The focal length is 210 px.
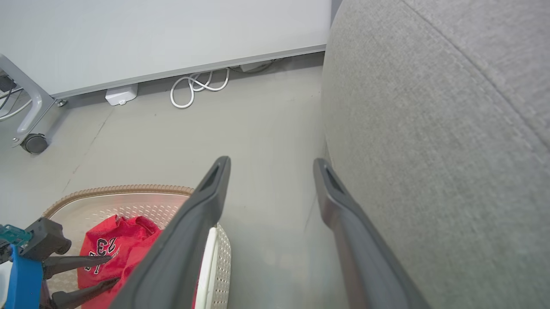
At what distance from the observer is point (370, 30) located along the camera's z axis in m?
0.18

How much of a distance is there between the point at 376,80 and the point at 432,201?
3.89 inches

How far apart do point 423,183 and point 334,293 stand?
298 mm

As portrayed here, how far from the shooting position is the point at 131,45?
0.55 meters

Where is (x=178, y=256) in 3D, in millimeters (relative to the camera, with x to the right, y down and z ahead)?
(-28, 30, 61)

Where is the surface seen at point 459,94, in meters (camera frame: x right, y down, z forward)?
(0.095, -0.030, 0.103)

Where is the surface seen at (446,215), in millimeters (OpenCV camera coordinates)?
(84, 30, 99)

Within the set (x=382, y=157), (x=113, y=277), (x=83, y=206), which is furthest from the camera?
(x=83, y=206)

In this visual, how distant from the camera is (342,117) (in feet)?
0.77

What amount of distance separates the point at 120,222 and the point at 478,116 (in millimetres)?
444

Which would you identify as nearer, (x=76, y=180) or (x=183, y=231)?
(x=183, y=231)

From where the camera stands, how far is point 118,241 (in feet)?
1.04

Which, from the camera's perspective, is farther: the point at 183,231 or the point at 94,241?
the point at 94,241

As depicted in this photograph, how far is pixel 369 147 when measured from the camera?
0.556 ft

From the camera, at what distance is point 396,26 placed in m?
0.15

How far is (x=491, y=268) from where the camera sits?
0.255ft

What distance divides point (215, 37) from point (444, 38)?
22.10 inches

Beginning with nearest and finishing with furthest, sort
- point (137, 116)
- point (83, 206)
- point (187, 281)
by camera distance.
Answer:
point (187, 281) < point (83, 206) < point (137, 116)

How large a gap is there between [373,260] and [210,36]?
63.2cm

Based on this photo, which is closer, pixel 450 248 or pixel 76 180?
pixel 450 248

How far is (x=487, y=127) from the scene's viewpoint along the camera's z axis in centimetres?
8.9

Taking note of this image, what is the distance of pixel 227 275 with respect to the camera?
0.32 metres

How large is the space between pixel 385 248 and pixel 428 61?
0.395 feet
